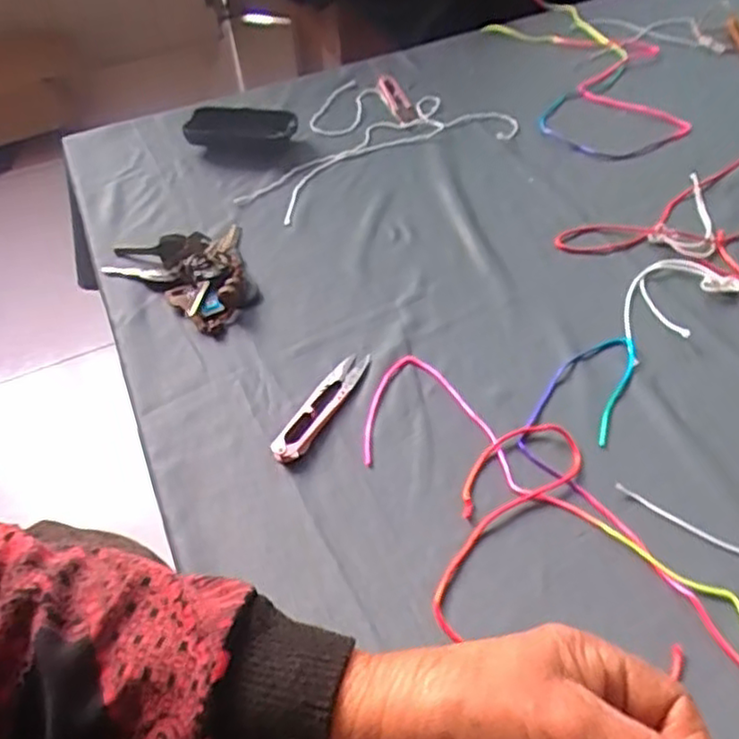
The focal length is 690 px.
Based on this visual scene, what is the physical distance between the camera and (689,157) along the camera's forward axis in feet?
2.165

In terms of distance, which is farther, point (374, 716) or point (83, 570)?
point (83, 570)

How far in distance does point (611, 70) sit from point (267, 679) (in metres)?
0.798

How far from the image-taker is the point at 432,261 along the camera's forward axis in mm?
585

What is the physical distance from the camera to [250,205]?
2.202 ft

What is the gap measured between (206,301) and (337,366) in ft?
0.415

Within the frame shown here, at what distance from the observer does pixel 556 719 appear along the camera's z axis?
219mm

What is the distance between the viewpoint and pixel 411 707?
8.98 inches

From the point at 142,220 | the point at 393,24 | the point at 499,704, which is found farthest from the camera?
the point at 393,24

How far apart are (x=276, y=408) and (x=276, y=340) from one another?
73 mm

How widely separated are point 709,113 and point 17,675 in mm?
772

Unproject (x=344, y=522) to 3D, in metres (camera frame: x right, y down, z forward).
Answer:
(-0.015, 0.094, 0.426)

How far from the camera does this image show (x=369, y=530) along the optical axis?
0.422m

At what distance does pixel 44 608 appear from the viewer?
0.261m

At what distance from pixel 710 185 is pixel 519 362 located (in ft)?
0.948

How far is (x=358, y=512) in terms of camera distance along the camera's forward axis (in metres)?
0.429

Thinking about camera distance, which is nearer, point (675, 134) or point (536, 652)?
point (536, 652)

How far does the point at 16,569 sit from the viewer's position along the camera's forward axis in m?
0.276

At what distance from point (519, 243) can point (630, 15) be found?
50.6 centimetres

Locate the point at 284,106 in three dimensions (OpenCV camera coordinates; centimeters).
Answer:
(-9.5, -29.6, 78.1)

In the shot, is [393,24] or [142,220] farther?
[393,24]

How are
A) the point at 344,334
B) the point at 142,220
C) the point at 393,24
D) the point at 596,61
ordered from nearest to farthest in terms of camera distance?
the point at 344,334
the point at 142,220
the point at 596,61
the point at 393,24

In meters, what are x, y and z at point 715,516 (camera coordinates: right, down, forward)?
(0.205, 0.087, 0.412)
